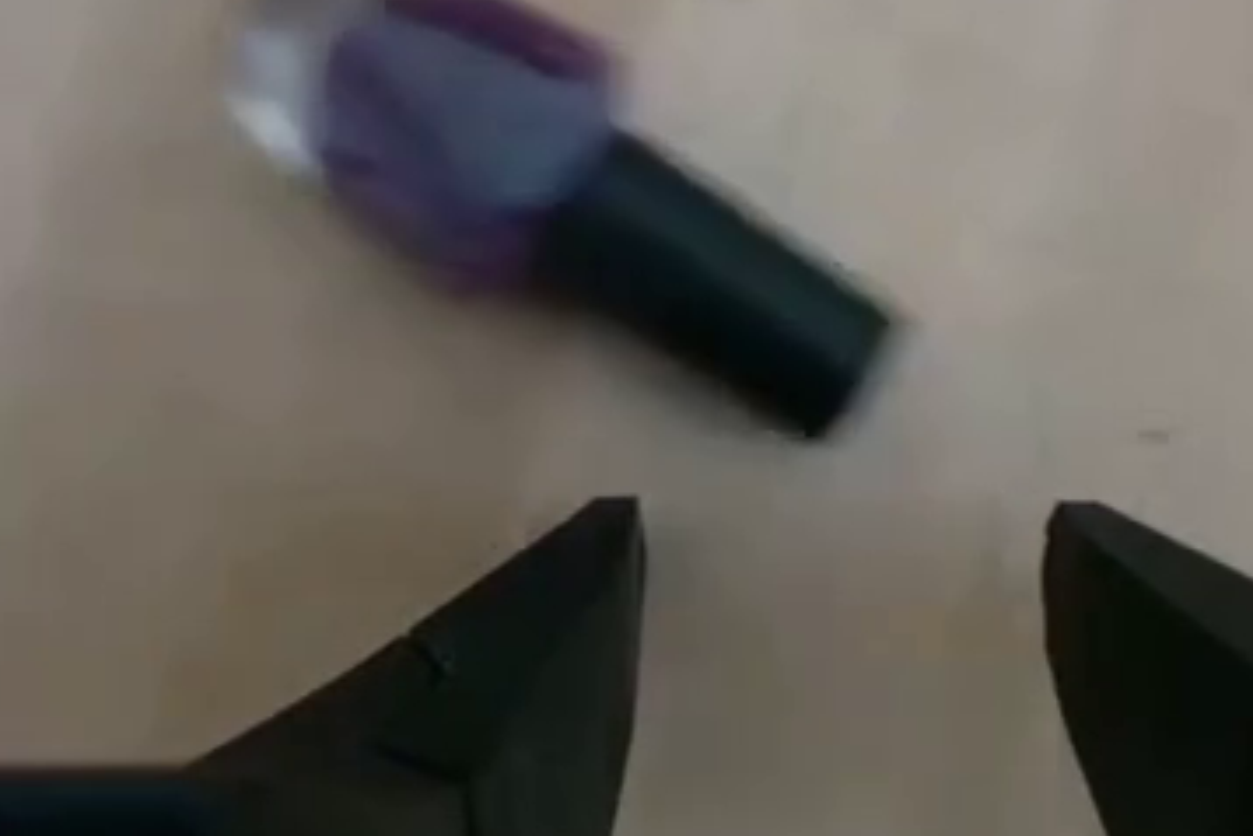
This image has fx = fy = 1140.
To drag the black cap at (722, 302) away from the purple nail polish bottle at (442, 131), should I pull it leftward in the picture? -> no
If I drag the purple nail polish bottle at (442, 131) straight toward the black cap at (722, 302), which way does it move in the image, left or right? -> right
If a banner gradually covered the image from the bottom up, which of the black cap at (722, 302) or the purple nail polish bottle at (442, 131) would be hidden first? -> the black cap
